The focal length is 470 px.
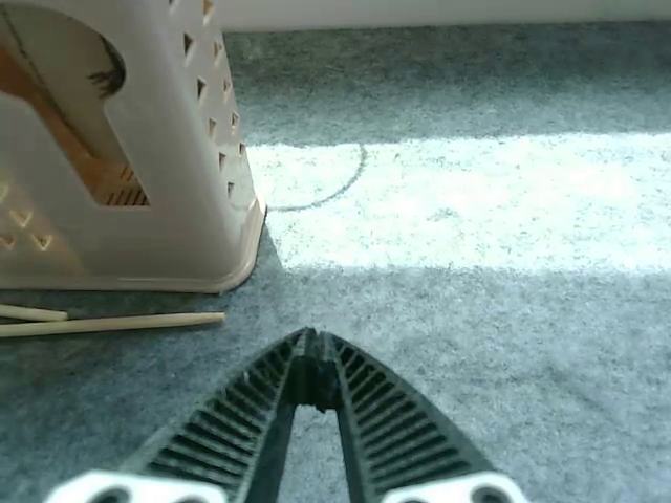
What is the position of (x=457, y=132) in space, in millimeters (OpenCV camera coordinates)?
(70, -76, 301)

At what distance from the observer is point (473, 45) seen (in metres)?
0.371

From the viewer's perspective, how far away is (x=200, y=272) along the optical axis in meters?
0.219

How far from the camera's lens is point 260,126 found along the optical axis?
310mm

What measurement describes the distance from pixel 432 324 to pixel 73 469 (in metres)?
0.153

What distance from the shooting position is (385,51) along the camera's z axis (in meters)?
0.367

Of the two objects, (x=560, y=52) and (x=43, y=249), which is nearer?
(x=43, y=249)

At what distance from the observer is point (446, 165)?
28.2cm

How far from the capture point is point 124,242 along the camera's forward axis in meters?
0.203

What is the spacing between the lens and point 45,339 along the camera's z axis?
0.212 meters

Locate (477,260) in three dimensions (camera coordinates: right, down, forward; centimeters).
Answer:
(6.5, 0.4, 23.6)

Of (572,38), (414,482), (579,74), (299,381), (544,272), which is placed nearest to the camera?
(414,482)

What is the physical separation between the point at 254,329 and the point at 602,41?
35.3 cm

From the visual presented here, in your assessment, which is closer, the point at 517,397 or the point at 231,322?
the point at 517,397

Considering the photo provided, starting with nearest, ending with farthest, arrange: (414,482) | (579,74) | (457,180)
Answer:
(414,482), (457,180), (579,74)

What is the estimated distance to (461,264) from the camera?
234 millimetres

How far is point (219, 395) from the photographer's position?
9.4 centimetres

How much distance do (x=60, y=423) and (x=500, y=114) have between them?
295 millimetres

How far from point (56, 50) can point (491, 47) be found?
0.320 m

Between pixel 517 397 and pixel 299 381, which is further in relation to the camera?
pixel 517 397

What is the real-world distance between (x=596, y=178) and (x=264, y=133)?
202mm

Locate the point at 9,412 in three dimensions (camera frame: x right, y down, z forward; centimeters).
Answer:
(-13.6, 6.5, 19.0)

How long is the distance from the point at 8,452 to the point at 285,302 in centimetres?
12.2
